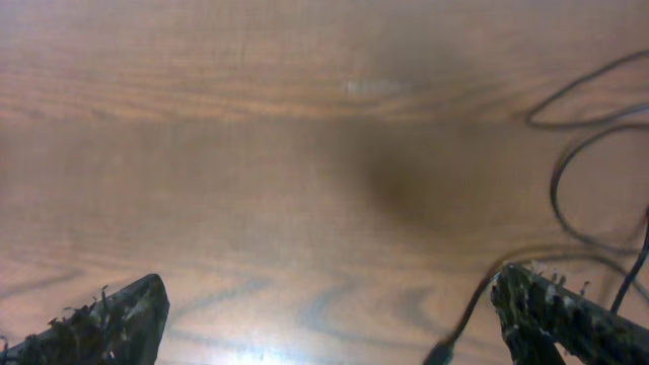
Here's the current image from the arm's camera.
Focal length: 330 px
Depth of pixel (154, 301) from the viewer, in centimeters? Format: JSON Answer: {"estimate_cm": 9.1}
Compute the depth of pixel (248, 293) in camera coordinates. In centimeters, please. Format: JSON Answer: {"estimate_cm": 32.3}
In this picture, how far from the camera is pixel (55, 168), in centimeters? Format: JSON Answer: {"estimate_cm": 37.7}
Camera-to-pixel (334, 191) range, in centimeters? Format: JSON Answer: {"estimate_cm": 35.2}
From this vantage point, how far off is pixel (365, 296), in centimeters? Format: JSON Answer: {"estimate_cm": 31.7}
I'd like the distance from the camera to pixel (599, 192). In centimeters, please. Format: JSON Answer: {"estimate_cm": 33.7}
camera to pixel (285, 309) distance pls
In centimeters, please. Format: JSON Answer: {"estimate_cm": 31.7}
